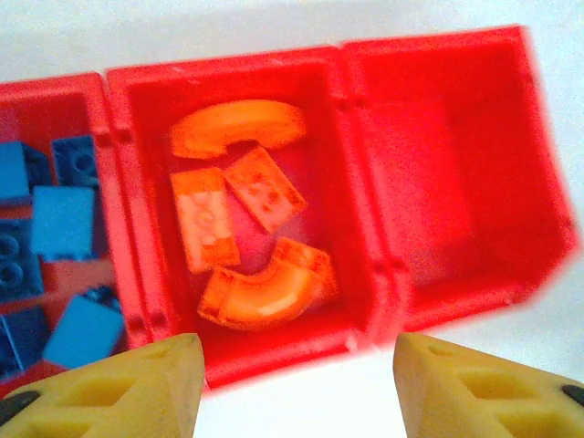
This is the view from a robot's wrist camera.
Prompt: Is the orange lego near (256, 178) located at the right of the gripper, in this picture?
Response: No

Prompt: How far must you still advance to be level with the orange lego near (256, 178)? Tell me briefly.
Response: That'd be 15.6 cm.

